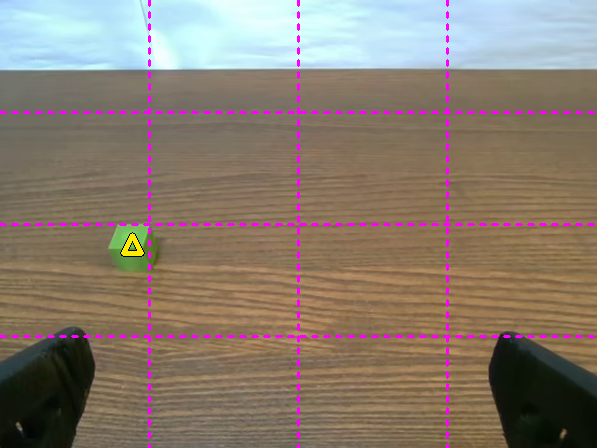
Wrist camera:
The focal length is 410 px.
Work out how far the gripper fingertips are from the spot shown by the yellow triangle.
Approximately 242 millimetres.
